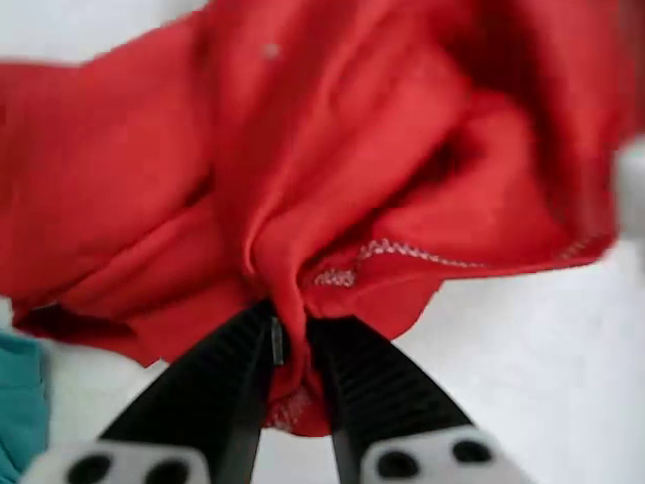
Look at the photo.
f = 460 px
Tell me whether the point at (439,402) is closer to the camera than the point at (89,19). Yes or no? yes
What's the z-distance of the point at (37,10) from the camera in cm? Its depth is about 18.1 cm.
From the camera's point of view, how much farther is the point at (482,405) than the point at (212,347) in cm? My estimate is 9.6 cm.
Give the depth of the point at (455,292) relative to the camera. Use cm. Roughly 19.2 cm.
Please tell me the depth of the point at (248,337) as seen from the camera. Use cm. Approximately 11.0 cm.
